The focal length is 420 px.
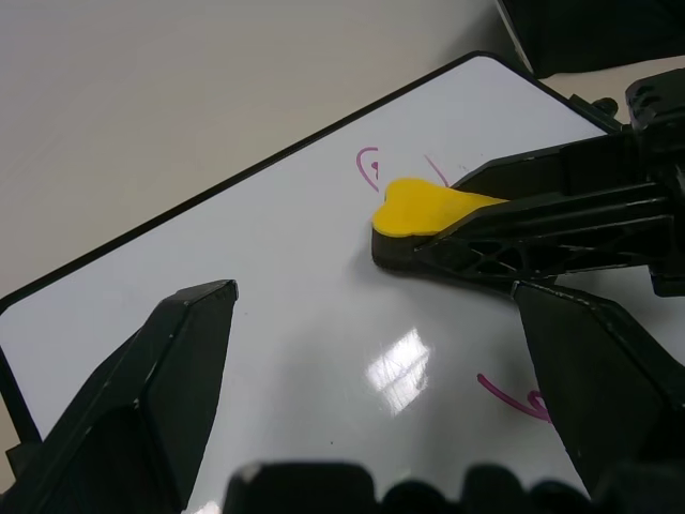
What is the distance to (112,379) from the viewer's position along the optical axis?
2.47 inches

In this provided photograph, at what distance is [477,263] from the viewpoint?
133 mm

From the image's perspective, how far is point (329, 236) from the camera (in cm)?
17.3

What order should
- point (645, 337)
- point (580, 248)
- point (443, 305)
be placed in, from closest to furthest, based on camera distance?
point (645, 337), point (580, 248), point (443, 305)

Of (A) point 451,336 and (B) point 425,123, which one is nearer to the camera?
(A) point 451,336

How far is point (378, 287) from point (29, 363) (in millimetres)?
123

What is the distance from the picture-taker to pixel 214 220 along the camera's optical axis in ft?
0.567

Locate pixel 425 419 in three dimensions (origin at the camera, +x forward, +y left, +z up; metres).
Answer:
(0.136, -0.027, -0.051)

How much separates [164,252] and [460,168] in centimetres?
13.3

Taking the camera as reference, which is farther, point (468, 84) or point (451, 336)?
point (468, 84)

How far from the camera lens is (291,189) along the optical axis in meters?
0.184

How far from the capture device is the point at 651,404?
6.2cm

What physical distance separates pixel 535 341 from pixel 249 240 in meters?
0.112

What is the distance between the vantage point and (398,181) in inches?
6.36

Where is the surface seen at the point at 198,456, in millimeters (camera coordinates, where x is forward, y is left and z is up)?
(76, 26, -36)

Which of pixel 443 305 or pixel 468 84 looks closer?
pixel 443 305

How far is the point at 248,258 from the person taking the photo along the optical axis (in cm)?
16.5

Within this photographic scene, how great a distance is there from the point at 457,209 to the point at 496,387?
63 millimetres

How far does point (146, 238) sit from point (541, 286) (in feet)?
0.468

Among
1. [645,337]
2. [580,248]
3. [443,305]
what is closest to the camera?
[645,337]

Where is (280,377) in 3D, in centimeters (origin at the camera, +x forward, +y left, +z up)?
(14.1, 2.0, -3.9)

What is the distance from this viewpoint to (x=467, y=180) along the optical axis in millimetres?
160

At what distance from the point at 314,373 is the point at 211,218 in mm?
77
